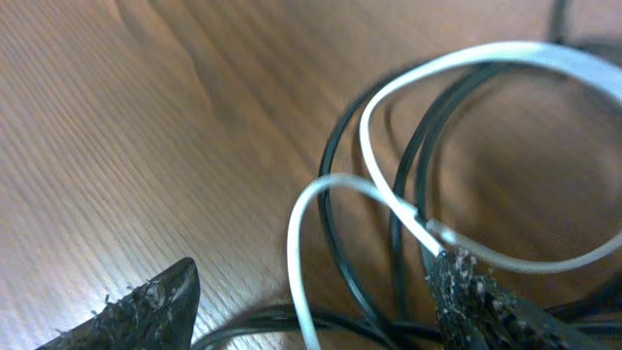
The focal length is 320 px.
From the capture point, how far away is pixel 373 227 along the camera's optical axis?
5.66 inches

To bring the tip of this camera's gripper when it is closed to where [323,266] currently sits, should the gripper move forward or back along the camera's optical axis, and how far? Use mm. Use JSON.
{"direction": "forward", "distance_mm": 45}

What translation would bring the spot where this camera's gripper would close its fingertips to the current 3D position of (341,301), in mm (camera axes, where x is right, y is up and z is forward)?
(15, -20, 40)

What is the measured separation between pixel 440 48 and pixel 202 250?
161 millimetres

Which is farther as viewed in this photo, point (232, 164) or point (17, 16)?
point (17, 16)

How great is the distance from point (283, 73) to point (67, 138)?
12.0 cm

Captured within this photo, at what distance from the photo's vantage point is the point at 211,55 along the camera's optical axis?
0.177 meters

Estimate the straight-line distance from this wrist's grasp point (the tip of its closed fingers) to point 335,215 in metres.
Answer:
0.056

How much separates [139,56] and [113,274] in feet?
0.390

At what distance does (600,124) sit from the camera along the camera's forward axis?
0.153 meters

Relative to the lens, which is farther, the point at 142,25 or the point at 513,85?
the point at 142,25

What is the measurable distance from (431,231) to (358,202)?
0.035 metres

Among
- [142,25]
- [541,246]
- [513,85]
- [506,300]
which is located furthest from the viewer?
[142,25]

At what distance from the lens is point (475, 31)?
0.566 ft

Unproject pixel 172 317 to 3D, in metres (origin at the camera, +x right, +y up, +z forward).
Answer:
(-0.035, -0.037, 0.081)

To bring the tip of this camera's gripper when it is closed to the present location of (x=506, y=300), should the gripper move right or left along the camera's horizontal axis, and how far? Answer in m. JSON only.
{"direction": "right", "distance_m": 0.042}

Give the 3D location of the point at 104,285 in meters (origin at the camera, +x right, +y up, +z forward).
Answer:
(-0.093, -0.051, 0.143)

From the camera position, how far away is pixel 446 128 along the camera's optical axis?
15.6 centimetres

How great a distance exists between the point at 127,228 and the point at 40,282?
4.5cm

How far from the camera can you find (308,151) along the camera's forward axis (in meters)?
0.157

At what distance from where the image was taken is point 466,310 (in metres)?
0.078

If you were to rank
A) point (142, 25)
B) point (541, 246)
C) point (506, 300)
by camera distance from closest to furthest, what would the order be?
point (506, 300) < point (541, 246) < point (142, 25)

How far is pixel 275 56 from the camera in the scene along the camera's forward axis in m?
0.174

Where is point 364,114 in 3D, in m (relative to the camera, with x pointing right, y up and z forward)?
(0.029, 0.030, 0.161)

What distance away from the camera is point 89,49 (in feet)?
0.600

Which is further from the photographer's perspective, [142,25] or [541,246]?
[142,25]

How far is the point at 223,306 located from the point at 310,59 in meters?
0.131
